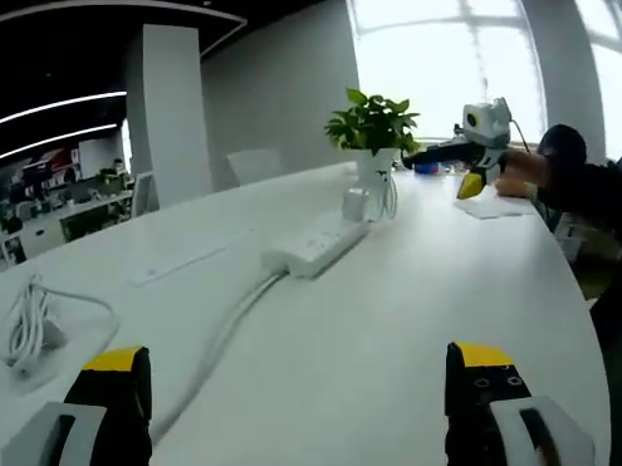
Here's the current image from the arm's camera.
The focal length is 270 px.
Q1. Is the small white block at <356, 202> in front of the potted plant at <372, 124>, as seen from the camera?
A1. yes

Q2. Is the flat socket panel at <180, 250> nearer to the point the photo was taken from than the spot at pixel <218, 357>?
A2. no

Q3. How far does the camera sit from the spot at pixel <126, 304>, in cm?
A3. around 28.5 cm

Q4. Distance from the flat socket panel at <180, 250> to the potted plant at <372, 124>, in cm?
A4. around 73.0 cm

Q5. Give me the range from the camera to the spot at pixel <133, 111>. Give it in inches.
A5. around 88.9 in

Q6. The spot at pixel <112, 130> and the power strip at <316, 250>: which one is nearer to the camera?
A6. the power strip at <316, 250>

